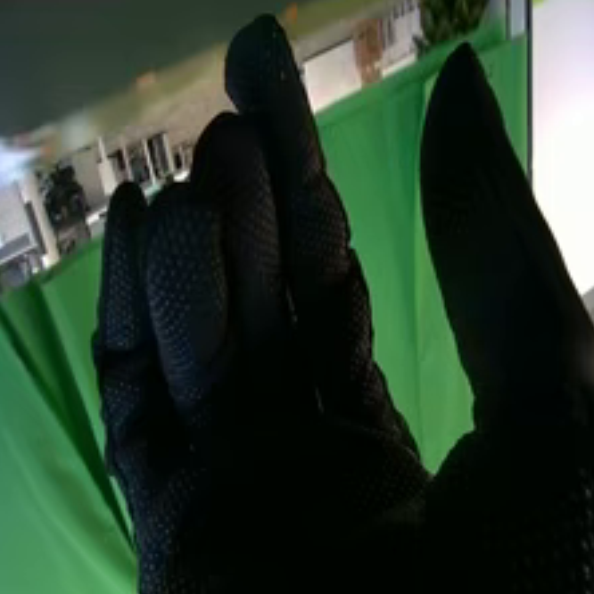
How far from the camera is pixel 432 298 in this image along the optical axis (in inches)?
42.62

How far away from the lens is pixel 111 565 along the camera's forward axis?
1.002 metres

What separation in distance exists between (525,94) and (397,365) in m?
0.674

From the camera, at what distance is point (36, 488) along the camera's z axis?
89.5cm

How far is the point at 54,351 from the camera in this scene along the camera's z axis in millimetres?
850

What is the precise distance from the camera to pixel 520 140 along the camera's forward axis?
3.389 feet

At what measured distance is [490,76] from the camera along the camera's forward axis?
3.207 ft

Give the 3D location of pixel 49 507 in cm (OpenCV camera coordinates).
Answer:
(-74.7, 35.7, 91.4)

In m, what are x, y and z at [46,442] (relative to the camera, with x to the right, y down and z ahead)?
(-0.726, 0.238, 0.877)

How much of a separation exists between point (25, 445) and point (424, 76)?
4.396 feet

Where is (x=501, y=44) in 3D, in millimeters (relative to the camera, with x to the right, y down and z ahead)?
(665, -463, 967)

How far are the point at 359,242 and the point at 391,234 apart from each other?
4.38 inches

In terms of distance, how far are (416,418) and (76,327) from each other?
3.769 feet

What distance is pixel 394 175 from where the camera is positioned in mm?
983

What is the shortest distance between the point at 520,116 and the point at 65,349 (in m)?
1.492

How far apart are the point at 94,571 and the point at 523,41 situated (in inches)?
67.23

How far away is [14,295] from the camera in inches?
30.78

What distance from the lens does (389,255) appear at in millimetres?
1020
